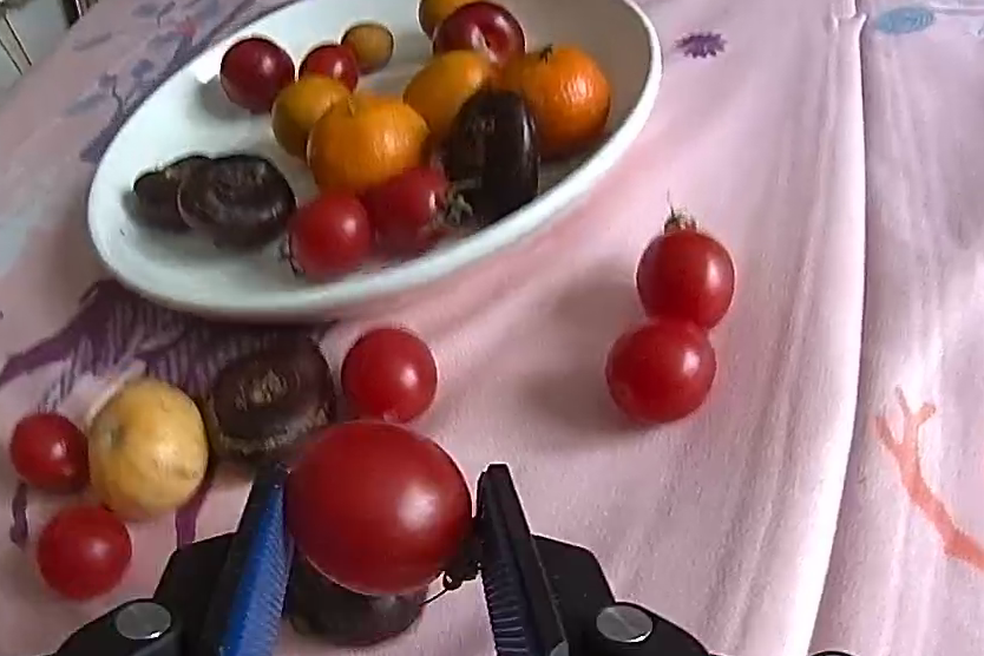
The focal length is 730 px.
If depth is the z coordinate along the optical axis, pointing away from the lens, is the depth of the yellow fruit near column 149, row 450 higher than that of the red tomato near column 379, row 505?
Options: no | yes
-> yes
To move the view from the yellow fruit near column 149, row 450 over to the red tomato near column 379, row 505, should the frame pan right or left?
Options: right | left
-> right
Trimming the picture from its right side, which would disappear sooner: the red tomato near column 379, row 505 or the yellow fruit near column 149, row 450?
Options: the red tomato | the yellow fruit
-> the red tomato
